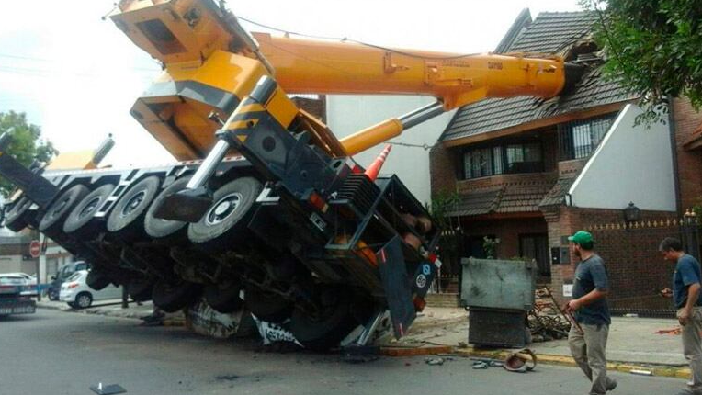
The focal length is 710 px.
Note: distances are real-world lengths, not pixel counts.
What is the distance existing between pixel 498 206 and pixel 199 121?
1008 centimetres

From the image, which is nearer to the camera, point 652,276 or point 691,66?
point 691,66

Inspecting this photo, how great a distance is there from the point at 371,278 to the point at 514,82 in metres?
8.07

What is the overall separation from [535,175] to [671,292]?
11364 mm

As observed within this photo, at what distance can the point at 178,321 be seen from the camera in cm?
1497

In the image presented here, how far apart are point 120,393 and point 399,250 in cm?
369

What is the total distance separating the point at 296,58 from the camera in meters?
11.2

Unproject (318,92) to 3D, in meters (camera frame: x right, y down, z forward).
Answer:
(-0.55, -1.77, 11.93)

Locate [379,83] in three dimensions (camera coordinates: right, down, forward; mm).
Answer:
(514, -2028, 12546)

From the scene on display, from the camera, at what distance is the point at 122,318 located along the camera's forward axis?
17.7m

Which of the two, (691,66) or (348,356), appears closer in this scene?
(691,66)

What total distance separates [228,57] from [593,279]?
5.81 metres

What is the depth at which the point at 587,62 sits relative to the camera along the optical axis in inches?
695

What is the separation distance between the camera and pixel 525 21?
23037 millimetres

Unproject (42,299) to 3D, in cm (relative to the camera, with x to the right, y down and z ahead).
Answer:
(-1238, 412, 2847)

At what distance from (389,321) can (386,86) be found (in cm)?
447

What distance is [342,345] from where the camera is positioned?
10014 millimetres

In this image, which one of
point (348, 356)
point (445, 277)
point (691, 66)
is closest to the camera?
point (691, 66)

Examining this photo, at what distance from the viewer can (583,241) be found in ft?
21.8

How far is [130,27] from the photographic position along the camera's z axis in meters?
9.89

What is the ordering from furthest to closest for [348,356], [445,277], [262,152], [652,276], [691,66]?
[445,277] → [652,276] → [348,356] → [262,152] → [691,66]

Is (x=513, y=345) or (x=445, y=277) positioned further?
(x=445, y=277)

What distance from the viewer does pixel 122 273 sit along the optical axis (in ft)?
45.4
